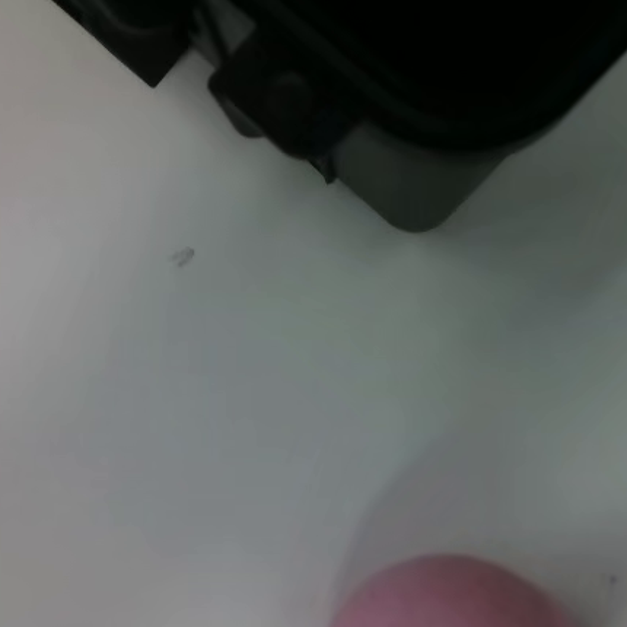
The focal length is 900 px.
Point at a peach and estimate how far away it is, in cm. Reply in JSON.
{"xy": [449, 614], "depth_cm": 20.1}
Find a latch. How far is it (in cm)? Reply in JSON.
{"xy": [283, 105], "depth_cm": 12.5}
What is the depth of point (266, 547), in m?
0.220
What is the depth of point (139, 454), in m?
0.222
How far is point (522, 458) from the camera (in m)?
0.215
